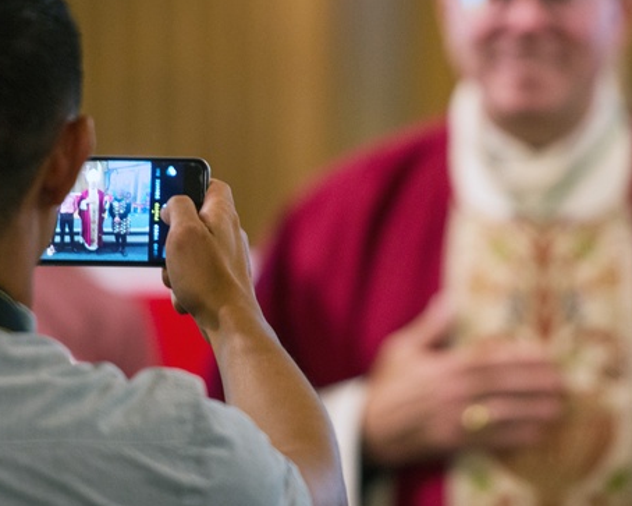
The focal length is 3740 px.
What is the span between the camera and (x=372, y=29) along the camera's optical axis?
10.6 metres

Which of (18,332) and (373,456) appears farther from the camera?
(373,456)

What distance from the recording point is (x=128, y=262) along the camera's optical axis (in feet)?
8.71

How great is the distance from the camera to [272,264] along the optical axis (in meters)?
6.41

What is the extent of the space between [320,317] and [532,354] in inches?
16.6

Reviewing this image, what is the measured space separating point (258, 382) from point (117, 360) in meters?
2.91

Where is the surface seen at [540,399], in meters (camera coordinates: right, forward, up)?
(0.36, 6.01, -0.23)

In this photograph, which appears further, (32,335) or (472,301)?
(472,301)

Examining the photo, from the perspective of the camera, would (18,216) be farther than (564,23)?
No

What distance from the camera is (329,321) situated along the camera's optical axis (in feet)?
20.7

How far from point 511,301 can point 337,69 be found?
3647 mm

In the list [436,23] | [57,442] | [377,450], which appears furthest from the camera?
[436,23]

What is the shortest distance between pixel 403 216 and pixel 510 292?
0.90ft

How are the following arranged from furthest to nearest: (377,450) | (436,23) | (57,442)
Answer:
(436,23), (377,450), (57,442)

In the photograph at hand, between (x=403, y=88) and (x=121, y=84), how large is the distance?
3.92 feet

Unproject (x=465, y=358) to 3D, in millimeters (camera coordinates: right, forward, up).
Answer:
(237, 5950, -168)

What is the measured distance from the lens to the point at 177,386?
7.75 feet

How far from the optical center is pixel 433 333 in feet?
20.0

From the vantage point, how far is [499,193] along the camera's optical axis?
651 centimetres

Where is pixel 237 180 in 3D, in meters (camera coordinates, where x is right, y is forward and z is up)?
(-0.21, 9.85, 0.19)

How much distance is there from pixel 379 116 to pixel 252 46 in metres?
0.82

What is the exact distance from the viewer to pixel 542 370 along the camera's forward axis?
6.02 meters

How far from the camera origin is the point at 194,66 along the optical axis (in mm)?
9774
